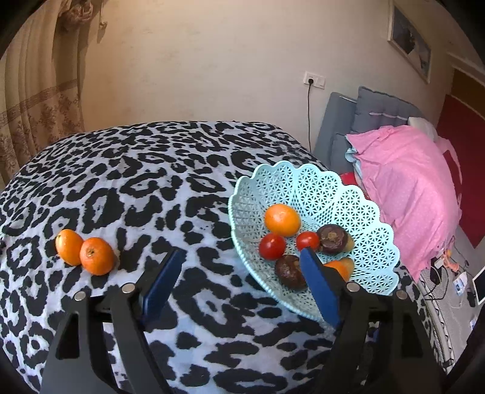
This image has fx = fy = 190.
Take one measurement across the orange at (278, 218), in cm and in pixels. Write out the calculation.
Actual size ≈ 4.3 cm
Opposite edges: (265, 213), (299, 226)
Size in the image = √((299 − 265)² + (226 − 213)²) = 36 px
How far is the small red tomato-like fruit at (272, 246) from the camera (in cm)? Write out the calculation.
Actual size ≈ 2.7 cm
Opposite edges: (259, 242), (284, 251)
Size in the image = √((284 − 259)² + (251 − 242)²) = 27 px
Depth = focal length × actual size ÷ size in the image = 190 × 2.7 ÷ 27 = 19.0 cm
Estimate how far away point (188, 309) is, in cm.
14.5
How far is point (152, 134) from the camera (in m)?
0.366
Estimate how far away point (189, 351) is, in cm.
11.5
